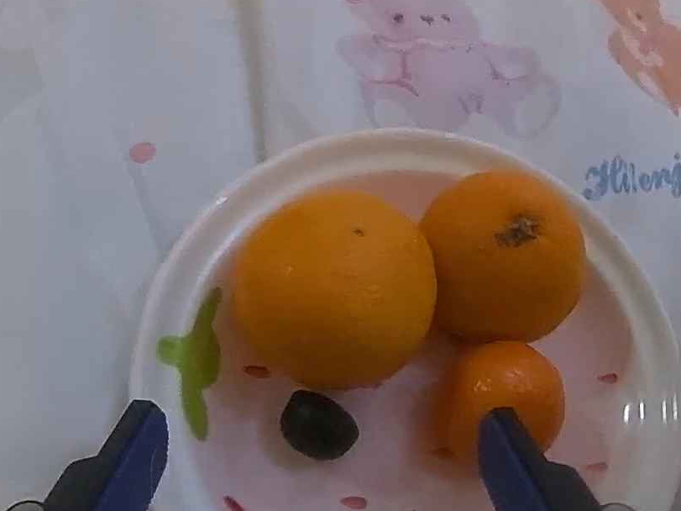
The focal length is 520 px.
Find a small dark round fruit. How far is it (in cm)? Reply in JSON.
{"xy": [318, 426], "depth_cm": 15.6}
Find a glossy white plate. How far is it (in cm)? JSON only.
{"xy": [646, 412], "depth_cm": 16.6}
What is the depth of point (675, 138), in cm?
23.3
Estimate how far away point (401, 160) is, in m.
0.200
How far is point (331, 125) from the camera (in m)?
0.212
